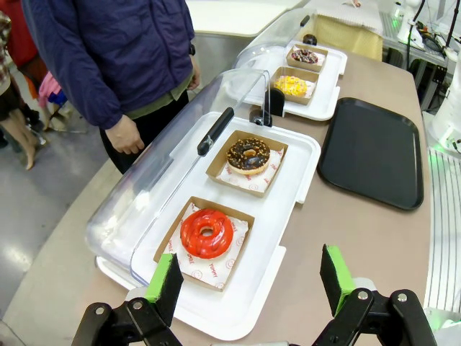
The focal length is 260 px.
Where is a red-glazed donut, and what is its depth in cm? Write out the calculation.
Position in the image: (204, 246)
Endpoints: (181, 233), (233, 233)
Apparent size = 233 − 181 = 52 px
Actual size ≈ 8.9 cm
Depth = focal length × actual size / apparent size = 260 × 8.9 / 52 = 44.5 cm
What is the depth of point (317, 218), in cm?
47.9
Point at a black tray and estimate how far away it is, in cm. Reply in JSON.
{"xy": [370, 158], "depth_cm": 56.6}
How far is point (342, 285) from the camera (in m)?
0.11
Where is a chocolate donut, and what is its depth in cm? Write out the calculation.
Position in the image: (248, 155)
Endpoints: (227, 156), (269, 156)
Apparent size = 269 − 227 = 42 px
Actual size ≈ 9.0 cm
Depth = focal length × actual size / apparent size = 260 × 9.0 / 42 = 55.7 cm
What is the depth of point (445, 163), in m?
0.69
